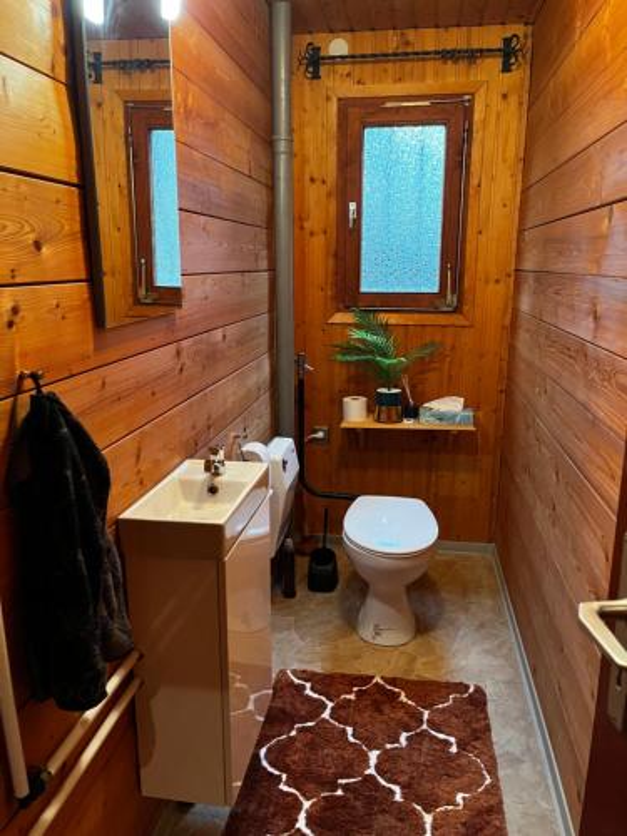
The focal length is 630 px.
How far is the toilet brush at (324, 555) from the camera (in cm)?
287.8
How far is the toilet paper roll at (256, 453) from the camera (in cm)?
228.3
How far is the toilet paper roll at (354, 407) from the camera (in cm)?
303.3
